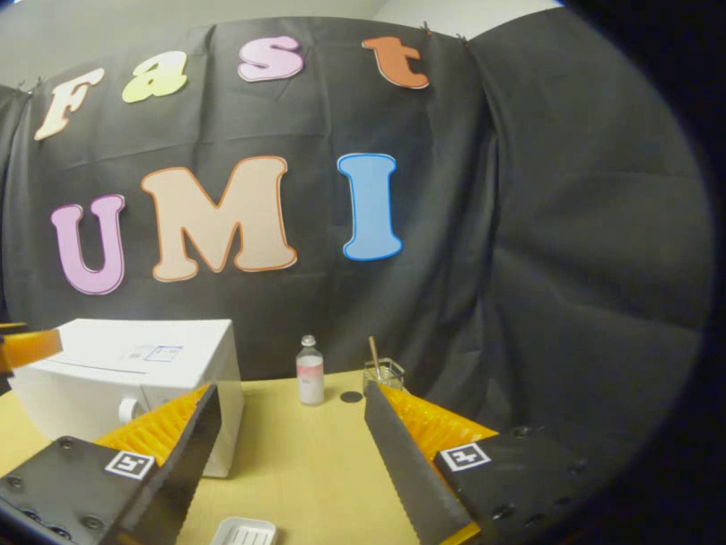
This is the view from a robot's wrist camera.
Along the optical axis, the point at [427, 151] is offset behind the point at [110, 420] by 520 mm.
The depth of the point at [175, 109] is 534 mm.
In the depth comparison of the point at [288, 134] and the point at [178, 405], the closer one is the point at [178, 405].
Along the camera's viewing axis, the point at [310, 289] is 710 mm out.
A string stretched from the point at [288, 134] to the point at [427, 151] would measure 396 mm.
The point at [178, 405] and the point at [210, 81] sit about 887 mm from each other.
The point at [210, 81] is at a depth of 554 mm.
